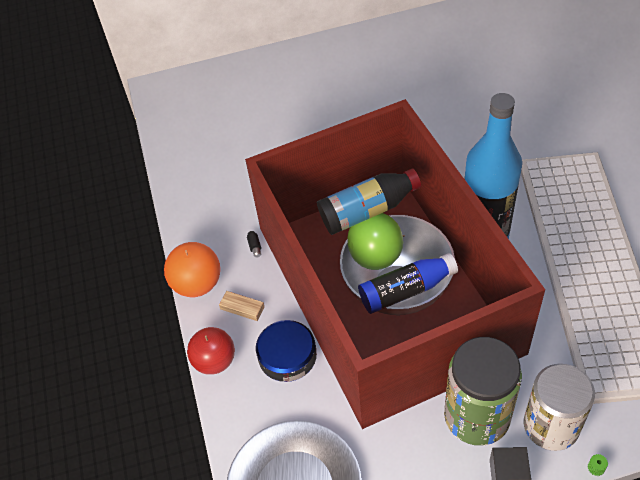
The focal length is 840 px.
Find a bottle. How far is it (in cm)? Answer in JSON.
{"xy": [496, 164], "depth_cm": 112.6}
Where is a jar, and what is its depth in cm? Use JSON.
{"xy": [482, 390], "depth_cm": 100.4}
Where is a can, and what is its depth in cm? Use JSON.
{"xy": [286, 350], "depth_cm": 118.2}
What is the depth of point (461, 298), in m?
1.25
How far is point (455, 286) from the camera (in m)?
1.26
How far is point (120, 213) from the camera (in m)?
2.32
